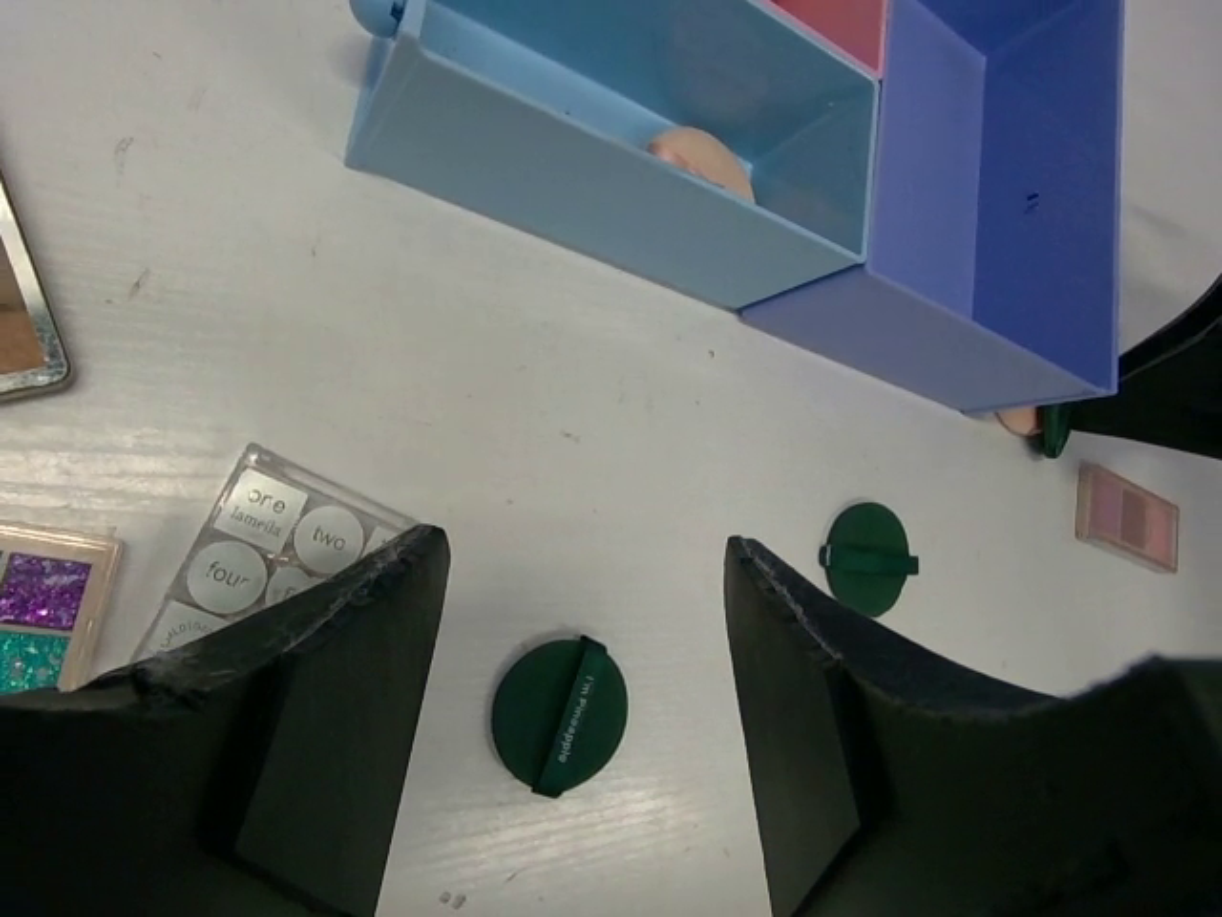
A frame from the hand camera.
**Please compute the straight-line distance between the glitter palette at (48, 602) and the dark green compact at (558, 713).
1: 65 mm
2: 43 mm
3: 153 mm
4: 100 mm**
3

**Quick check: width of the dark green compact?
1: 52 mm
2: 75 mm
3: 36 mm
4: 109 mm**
1

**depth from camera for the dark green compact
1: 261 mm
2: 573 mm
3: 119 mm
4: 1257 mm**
1

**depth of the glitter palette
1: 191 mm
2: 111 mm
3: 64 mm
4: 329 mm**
1

